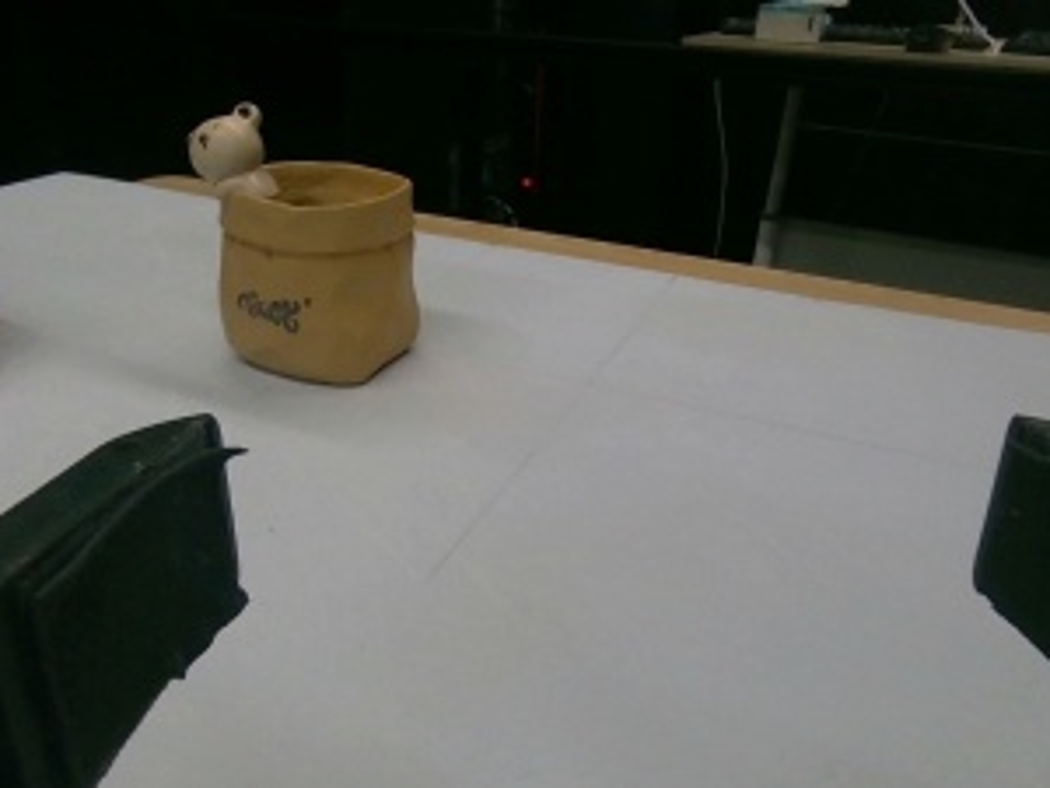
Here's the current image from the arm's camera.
How wide must the gripper open to fit around the tan pot? A rough figure will do. -> 77 mm
The tan pot seen at (x=316, y=302) to the little pale figurine seen at (x=225, y=145), how far? A rough figure will do. -> 67 mm
How far is the little pale figurine from me, looking through this camera? A rough figure will do. -> 288 mm
